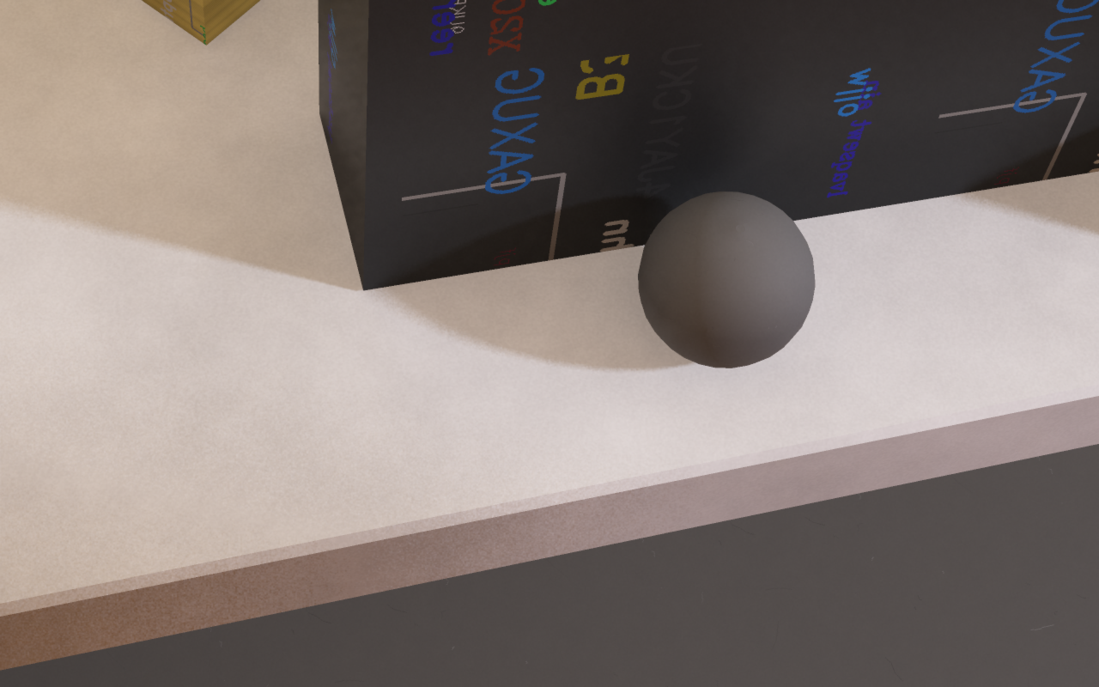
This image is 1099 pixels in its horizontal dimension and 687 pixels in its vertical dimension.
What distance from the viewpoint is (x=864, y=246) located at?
0.512m

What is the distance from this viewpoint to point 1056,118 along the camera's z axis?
1.653ft

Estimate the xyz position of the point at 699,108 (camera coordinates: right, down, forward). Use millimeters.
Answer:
(33, -51, 464)

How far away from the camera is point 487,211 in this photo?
477 mm

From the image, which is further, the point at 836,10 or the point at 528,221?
the point at 528,221

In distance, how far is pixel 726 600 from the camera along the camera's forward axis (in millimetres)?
1383

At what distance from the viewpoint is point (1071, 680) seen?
137.3cm

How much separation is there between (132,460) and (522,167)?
4.20 inches

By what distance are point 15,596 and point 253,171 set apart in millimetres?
121

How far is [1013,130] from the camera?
19.83 inches

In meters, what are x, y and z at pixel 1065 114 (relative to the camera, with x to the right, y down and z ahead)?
(0.122, -0.054, 0.504)

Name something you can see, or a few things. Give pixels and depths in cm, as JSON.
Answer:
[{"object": "ball", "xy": [726, 279], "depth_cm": 45.9}]

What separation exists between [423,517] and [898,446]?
113 mm

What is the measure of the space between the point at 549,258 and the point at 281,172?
0.068 m

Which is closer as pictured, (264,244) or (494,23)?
(494,23)

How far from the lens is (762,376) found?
1.606ft

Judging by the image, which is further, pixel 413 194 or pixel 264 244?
pixel 264 244

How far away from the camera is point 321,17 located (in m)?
0.483
